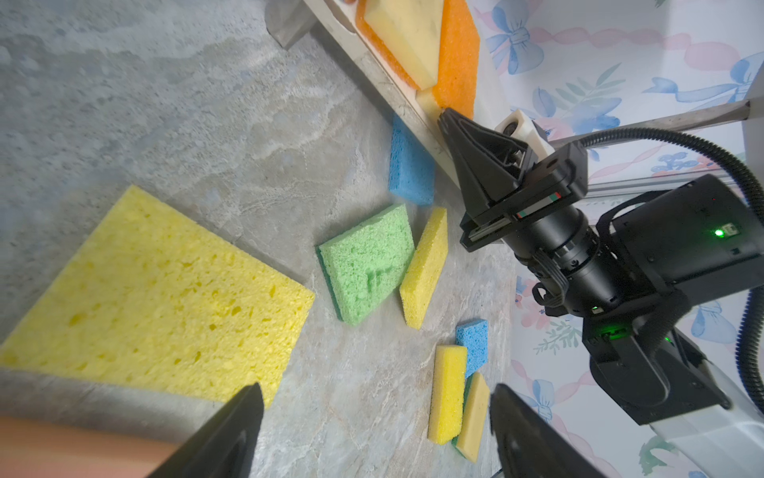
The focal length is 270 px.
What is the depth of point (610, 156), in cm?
67.0
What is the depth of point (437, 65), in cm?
20.4
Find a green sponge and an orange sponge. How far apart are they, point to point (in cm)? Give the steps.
Green sponge: at (364, 259), depth ≈ 23.8 cm
Orange sponge: at (452, 93), depth ≈ 22.6 cm
Gap in the image plane ≈ 15.2 cm
Depth gap = 23.8 - 22.6 = 1.2 cm
Straight-line distance = sqrt(gap in the image plane^2 + depth gap^2) = sqrt(15.2^2 + 1.2^2) = 15.2 cm
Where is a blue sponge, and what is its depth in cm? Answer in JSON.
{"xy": [473, 331], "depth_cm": 46.4}
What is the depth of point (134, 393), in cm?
13.4
